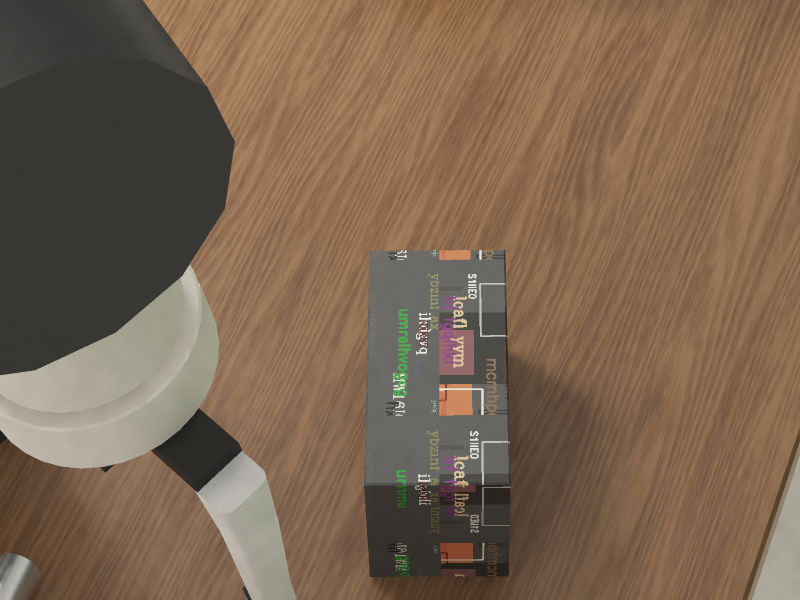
1. Which one's nearer, point [4, 24] or point [398, 508]? Answer in a sentence.
It looks like point [4, 24] is nearer.
2. Less than 1900 mm from the camera: is that where point [777, 457] is? Return a boolean.
True
3. Depth-wise, which is further back, point [467, 325] or point [114, 203]? Tell me briefly.
point [467, 325]
4. Which one is closer up, point [16, 41] or point [379, 273]? Tell me briefly.
Looks like point [16, 41].
